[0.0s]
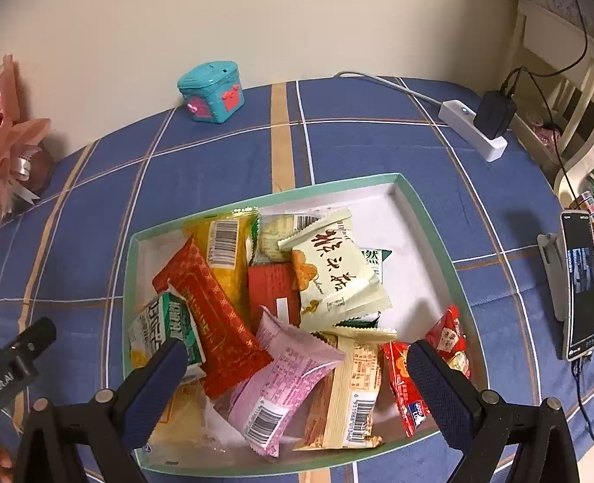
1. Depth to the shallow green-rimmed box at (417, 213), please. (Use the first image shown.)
About 9.2 inches
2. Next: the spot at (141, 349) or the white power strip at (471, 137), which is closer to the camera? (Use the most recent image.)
The spot at (141, 349)
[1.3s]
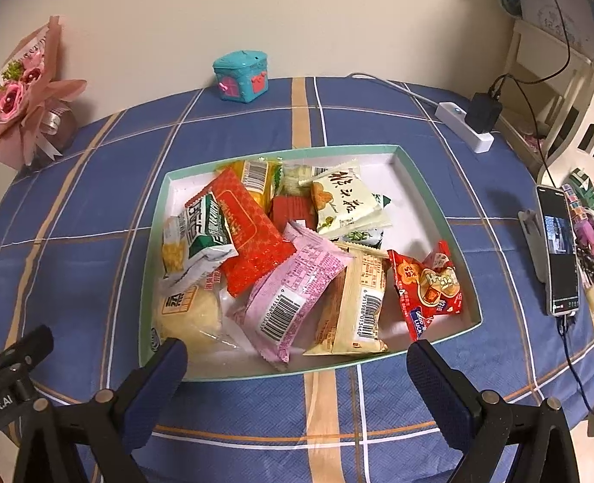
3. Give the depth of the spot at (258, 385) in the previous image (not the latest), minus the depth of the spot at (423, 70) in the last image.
-12.2 inches
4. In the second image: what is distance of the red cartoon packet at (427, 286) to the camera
About 7.2 inches
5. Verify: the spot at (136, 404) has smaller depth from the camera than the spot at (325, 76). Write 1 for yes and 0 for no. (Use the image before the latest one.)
1
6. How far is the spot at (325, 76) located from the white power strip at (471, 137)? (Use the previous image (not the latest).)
About 11.1 inches
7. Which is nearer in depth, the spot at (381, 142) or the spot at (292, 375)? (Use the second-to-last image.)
The spot at (292, 375)
